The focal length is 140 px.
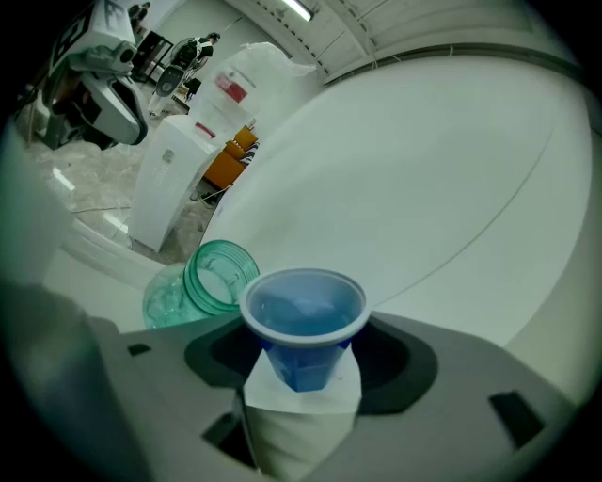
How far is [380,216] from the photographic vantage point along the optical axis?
0.174m

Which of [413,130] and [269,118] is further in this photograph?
[269,118]

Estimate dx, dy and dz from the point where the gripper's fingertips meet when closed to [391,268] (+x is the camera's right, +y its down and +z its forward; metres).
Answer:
(0.099, -0.022, 0.028)

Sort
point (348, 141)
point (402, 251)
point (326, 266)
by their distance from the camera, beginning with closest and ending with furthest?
point (402, 251) → point (326, 266) → point (348, 141)

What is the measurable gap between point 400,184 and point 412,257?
0.114 m

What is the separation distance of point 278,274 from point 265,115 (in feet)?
12.147

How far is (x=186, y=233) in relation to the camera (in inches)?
41.82

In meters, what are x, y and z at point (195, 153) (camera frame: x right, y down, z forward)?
(-0.475, -0.370, 0.470)

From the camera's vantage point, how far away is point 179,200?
1.925 feet

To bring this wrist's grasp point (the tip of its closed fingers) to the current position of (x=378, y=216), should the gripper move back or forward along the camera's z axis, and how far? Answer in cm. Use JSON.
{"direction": "forward", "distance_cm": 6.9}

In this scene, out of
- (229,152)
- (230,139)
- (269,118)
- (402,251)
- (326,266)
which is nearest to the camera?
(402,251)

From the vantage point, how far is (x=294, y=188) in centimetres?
37.4

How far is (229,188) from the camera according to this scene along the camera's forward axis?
143.9 centimetres

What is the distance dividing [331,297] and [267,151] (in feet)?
4.518

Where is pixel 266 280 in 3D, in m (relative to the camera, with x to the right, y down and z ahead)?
(-0.027, 0.029, 0.095)

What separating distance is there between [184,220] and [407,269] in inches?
62.20

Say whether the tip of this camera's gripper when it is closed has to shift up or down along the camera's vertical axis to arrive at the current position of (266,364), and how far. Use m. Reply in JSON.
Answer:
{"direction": "down", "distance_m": 0.124}

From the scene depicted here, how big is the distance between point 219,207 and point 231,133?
2.858 ft

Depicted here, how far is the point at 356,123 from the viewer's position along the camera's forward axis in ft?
1.197

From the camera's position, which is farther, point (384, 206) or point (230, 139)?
point (230, 139)

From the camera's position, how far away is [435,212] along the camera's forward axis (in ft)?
0.416

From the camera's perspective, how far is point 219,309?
0.109 meters

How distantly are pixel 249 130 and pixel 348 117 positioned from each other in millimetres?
3059

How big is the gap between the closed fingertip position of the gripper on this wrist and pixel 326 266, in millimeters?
92

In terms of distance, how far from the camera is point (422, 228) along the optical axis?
13.0 cm

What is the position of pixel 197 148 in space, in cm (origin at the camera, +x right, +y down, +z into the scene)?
(-45.8, -38.7, 45.7)

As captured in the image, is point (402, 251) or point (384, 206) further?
point (384, 206)
